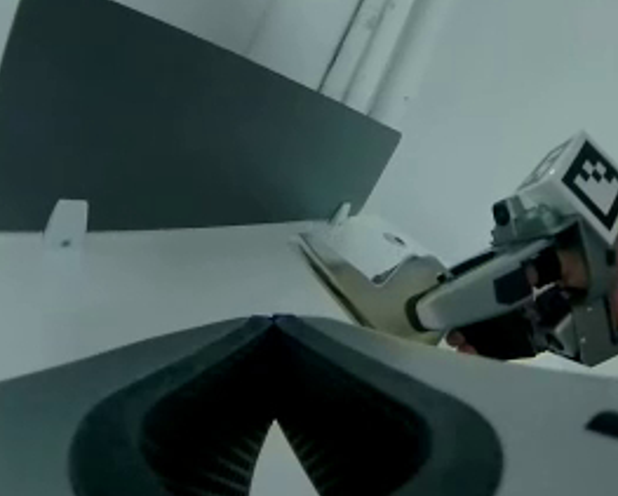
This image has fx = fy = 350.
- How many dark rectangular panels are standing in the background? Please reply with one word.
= One
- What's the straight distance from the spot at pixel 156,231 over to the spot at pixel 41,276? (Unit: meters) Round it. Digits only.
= 0.18
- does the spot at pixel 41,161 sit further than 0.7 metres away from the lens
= no
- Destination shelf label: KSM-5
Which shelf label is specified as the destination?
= The specified destination shelf label is KSM-5.
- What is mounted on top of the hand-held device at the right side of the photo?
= A white block bearing a black-and-white marker
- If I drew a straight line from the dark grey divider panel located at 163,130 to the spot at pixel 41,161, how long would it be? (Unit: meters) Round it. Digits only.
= 0.14
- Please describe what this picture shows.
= Seen from above a dark gripper's jaws, a pale surface holds an upright dark grey panel, while another gripping device with a patterned marker reaches in from the right.
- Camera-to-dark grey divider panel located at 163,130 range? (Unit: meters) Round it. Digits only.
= 0.36
